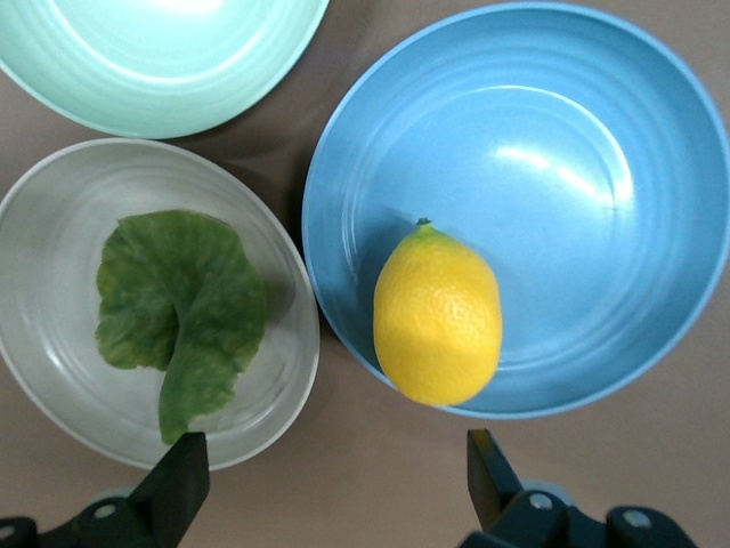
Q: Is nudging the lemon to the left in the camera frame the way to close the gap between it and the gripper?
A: yes
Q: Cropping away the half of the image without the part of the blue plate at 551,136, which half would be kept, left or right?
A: right
